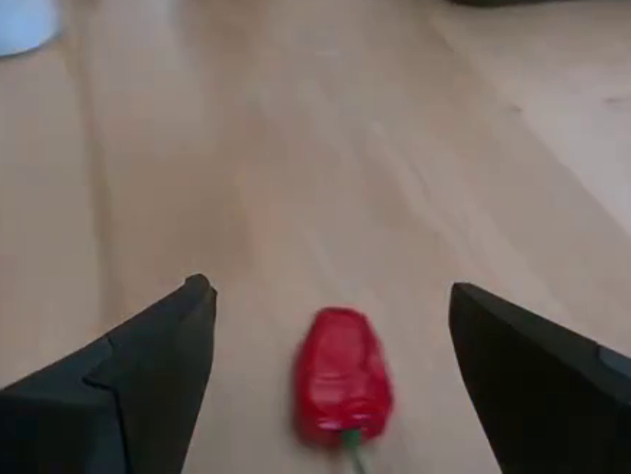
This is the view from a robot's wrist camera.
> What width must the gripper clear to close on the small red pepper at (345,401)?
I'd put it at 2.4 centimeters.
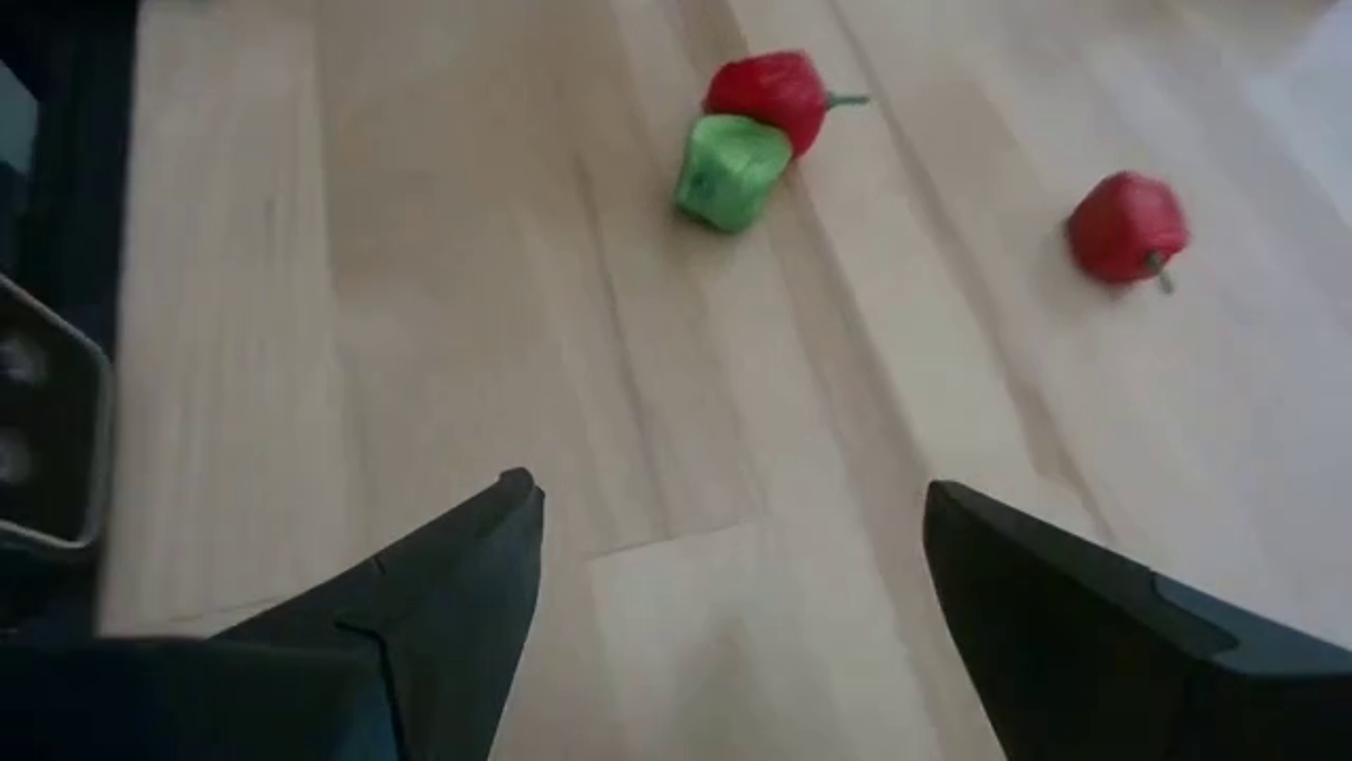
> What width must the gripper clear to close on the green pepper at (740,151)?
I'd put it at 2.6 centimeters.
